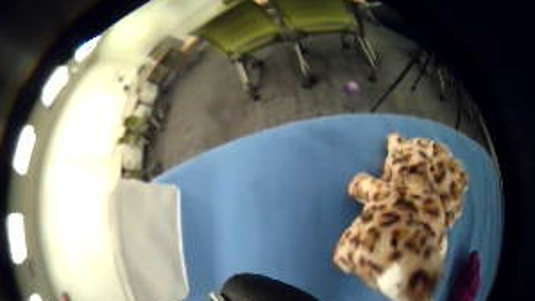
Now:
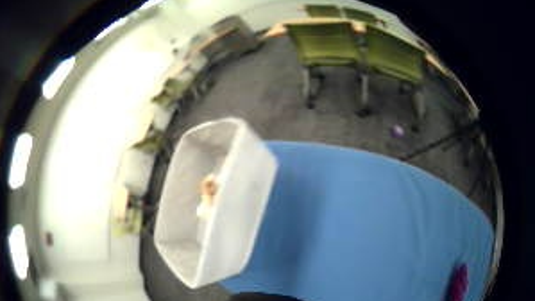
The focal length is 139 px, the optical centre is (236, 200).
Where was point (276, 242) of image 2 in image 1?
[198, 268]
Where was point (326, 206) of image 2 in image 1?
[227, 224]
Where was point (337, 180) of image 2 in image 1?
[232, 189]
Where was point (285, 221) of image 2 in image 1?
[198, 246]
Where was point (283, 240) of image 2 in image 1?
[202, 266]
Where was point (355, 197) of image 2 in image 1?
[256, 205]
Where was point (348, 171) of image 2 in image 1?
[242, 173]
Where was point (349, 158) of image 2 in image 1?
[243, 156]
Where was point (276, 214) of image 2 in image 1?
[191, 241]
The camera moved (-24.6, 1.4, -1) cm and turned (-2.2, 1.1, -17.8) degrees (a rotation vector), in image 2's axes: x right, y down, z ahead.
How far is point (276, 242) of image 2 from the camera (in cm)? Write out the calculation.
Match in image 1: (198, 268)
Lens distortion: too large to triangulate
Depth ≈ 33.0 cm
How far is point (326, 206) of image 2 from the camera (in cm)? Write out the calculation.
Match in image 1: (227, 224)
Lens distortion: too large to triangulate
Depth ≈ 28.8 cm
